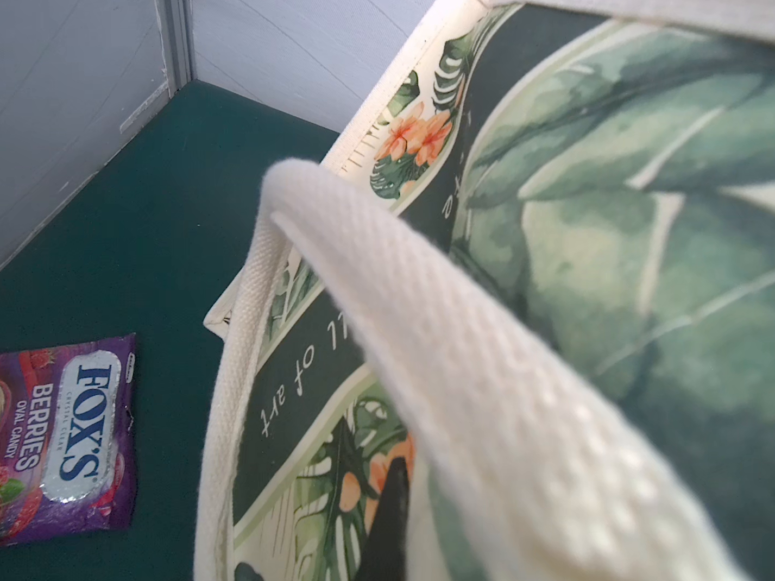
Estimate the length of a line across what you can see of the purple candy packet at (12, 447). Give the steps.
Real size ≈ 12.0 cm
Edge pixels: (2, 354), (23, 542)
Size in pixels = √((23 - 2)² + (542 - 354)²) = 189 px
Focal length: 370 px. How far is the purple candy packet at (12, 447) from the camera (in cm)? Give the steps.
Distance from the camera = focal length · real size / size in pixels = 370 · 12.0 / 189 = 23.5 cm
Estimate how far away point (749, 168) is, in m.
0.050
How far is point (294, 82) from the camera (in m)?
0.565
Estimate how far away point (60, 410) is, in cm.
25.1
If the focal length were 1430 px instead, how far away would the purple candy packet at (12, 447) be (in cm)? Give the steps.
Distance from the camera = focal length · real size / size in pixels = 1430 · 12.0 / 189 = 90.8 cm
